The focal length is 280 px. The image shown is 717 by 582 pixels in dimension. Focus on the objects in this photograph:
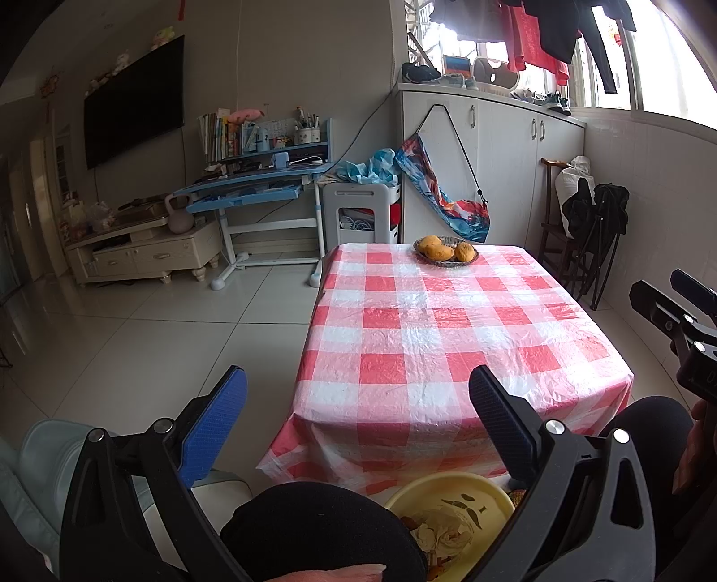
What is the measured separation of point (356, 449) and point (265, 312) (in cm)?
101.3

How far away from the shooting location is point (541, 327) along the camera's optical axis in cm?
37.8

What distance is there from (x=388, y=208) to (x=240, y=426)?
113.5 cm

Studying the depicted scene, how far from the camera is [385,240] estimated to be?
1398 mm

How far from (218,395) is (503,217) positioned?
1.660 metres

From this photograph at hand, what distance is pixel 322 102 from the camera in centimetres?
131.3

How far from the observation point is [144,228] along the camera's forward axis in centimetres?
132.9

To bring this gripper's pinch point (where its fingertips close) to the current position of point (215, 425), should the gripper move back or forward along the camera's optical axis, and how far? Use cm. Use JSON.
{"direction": "back", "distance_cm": 5.0}

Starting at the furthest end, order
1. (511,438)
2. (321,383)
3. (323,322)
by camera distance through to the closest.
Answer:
(323,322) → (321,383) → (511,438)

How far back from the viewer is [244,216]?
5.346 feet

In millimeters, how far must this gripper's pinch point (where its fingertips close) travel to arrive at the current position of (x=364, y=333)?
269

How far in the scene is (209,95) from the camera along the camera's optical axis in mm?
1235

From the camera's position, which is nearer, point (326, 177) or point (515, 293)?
point (515, 293)

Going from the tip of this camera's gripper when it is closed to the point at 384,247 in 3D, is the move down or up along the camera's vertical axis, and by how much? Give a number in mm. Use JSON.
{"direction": "up", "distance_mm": 140}

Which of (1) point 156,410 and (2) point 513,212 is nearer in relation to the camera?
(1) point 156,410

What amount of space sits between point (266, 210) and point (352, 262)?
124.4cm

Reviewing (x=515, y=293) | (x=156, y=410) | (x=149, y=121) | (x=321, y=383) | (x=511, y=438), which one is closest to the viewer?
(x=511, y=438)

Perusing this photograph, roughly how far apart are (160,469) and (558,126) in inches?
74.79

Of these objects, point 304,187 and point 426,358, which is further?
point 304,187

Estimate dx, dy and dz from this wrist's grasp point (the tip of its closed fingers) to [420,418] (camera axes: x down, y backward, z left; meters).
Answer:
(0.100, -0.134, -0.067)

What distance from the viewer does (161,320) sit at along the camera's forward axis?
1.164 m

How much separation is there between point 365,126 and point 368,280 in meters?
1.257

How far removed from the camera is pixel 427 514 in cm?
41.4

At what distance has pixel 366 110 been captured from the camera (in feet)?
4.374

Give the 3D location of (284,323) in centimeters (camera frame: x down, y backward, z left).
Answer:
(13.8, -113.9, 30.5)

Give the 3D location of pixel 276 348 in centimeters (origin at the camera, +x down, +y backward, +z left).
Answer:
(21.9, -101.1, 30.6)

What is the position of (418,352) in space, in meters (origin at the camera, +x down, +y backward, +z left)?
(0.081, -0.358, -0.083)
